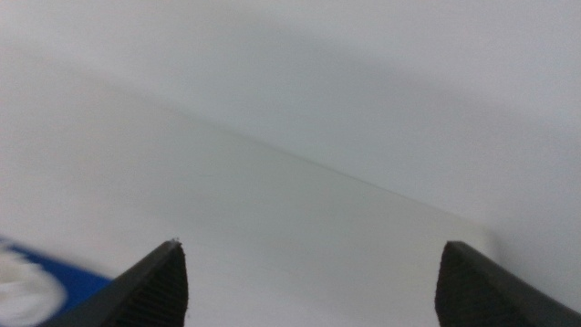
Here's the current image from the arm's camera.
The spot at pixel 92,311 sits 3.1 in from the camera.
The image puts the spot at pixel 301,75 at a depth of 21.5 in.
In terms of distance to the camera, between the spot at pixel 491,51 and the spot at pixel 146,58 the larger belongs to the spot at pixel 146,58.
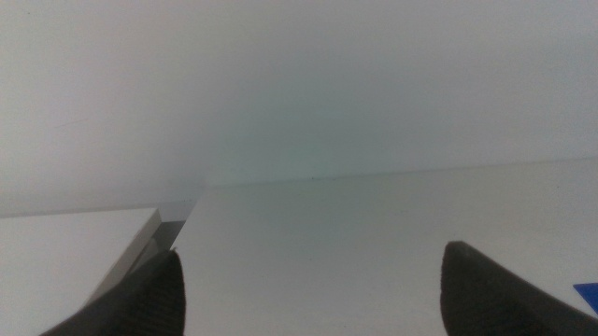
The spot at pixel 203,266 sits 18.8 in from the camera.
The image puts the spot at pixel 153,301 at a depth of 3.8 in.
